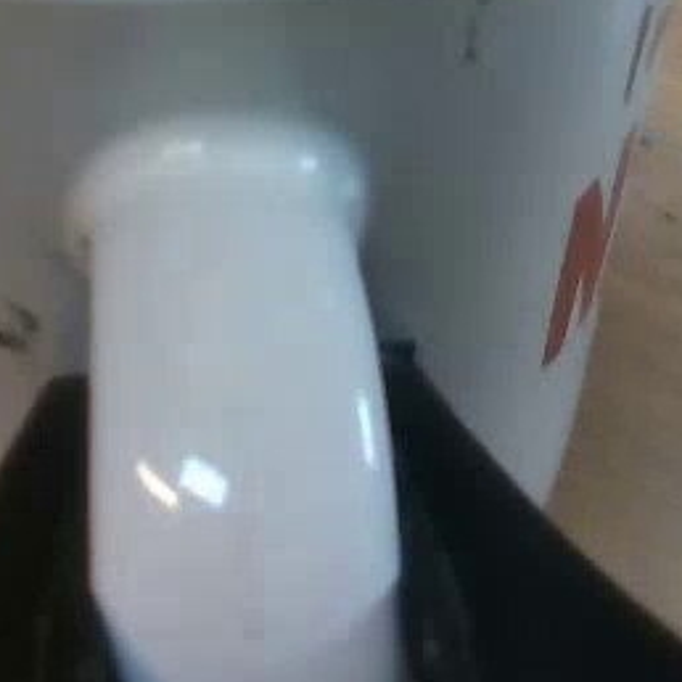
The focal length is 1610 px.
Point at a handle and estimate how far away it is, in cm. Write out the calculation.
Pixel: (241, 445)
Opposite edges: (91, 433), (384, 417)
Span in the image = √((384 - 91)² + (433 - 417)²) = 293 px
Real span ≈ 1.6 cm
Distance from the camera = focal length · real span / span in the image = 1610 · 1.6 / 293 = 8.8 cm
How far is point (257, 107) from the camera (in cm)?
10.1
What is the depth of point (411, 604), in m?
0.08
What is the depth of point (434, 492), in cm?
8.5
